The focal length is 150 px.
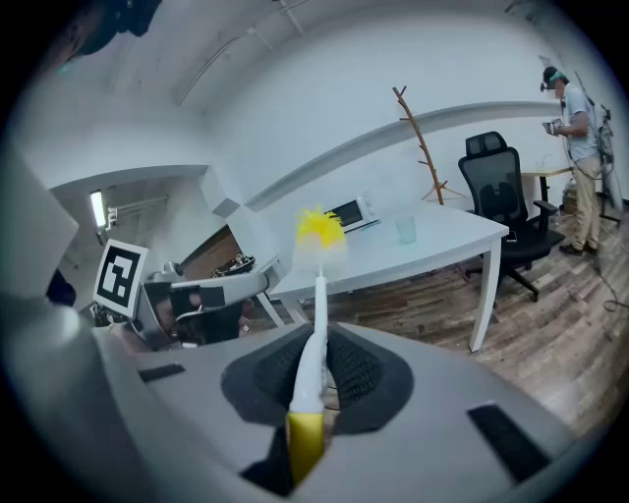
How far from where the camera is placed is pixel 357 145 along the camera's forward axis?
1231 millimetres

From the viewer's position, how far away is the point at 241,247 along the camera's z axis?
74.69 inches

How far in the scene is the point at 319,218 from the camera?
0.157 m

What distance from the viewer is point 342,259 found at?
0.145m

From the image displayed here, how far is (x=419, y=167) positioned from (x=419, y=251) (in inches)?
47.25

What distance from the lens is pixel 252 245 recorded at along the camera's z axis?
1830mm

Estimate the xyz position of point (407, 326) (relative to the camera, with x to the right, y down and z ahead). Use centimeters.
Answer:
(65.0, 56.5, 93.5)

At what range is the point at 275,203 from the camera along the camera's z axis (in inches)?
65.12

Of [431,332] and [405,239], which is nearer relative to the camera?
[405,239]

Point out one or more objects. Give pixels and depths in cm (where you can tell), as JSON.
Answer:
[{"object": "brush", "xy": [317, 294]}, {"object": "cup", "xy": [405, 229], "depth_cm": 51.8}]

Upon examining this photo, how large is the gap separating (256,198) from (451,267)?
2276 millimetres

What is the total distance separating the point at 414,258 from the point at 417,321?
0.822m

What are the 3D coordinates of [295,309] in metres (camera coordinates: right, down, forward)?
(-0.119, 0.294, 0.698)

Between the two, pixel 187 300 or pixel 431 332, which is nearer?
pixel 187 300

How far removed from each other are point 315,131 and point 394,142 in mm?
748

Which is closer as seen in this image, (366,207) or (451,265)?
(366,207)

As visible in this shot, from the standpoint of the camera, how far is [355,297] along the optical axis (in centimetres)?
152.5

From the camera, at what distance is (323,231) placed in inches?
5.99
